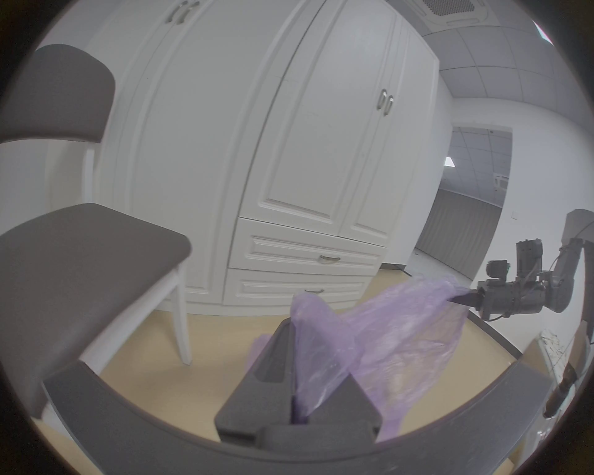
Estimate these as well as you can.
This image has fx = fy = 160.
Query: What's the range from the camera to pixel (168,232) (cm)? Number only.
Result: 25
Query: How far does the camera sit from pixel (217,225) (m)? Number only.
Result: 0.46
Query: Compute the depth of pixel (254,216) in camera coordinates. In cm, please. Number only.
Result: 49
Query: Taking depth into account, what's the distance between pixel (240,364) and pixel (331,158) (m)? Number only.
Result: 0.78
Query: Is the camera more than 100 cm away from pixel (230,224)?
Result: no
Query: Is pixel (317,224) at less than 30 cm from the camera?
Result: no
